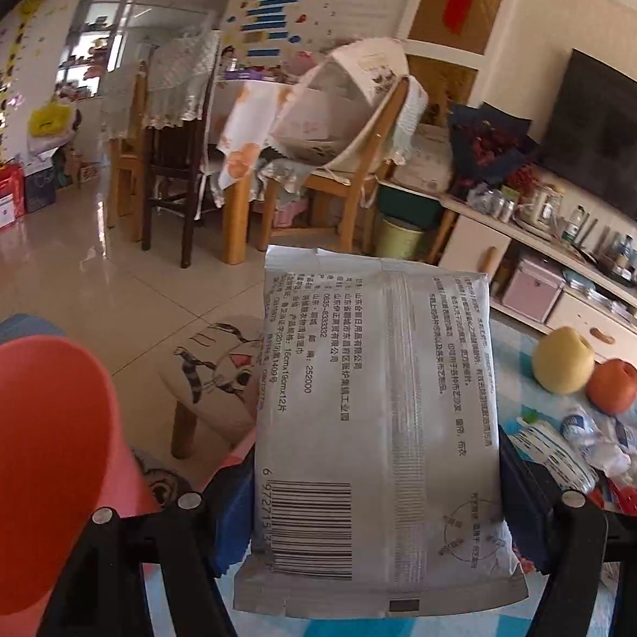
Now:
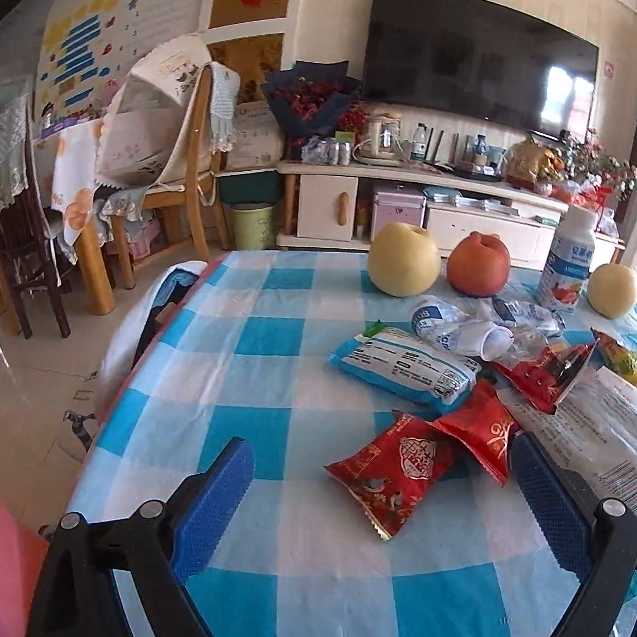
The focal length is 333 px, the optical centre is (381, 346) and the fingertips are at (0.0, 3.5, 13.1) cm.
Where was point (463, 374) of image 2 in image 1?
[588, 481]
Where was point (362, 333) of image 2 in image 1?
[521, 417]
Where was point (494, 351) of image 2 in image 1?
[613, 471]
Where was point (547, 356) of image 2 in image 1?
out of view
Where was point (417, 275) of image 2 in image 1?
[570, 380]
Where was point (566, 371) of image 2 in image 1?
out of view
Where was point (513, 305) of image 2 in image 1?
[629, 432]
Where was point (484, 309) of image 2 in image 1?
[609, 428]
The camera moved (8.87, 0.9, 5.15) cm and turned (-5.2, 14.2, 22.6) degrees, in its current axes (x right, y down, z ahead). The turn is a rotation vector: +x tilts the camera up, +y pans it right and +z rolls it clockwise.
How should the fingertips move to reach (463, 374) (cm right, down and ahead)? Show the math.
Same point in image 1: (588, 481)
Lens distortion: too large to triangulate
Depth ~ 22.7 cm
Right of the camera = (x - centre x) * depth / focal length = (463 - 381) * 22.7 / 333 = 5.6 cm
Down from the camera = (y - centre y) * depth / focal length = (374 - 346) * 22.7 / 333 = 1.9 cm
From the fingertips = (right, down, depth) - fingertips = (5.6, 1.9, 22.7) - (0.0, 3.5, 13.1) = (5.6, -1.6, 9.6) cm
Between the fingers? no
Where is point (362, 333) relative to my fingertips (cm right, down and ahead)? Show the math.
Same point in image 1: (521, 417)
Lens distortion: too large to triangulate
Depth ~ 28.5 cm
Right of the camera = (x - centre x) * depth / focal length = (362 - 381) * 28.5 / 333 = -1.6 cm
Down from the camera = (y - centre y) * depth / focal length = (333 - 346) * 28.5 / 333 = -1.1 cm
From the fingertips = (right, down, depth) - fingertips = (-1.6, -1.1, 28.5) - (0.0, 3.5, 13.1) = (-1.6, -4.6, 15.4) cm
Between the fingers? no
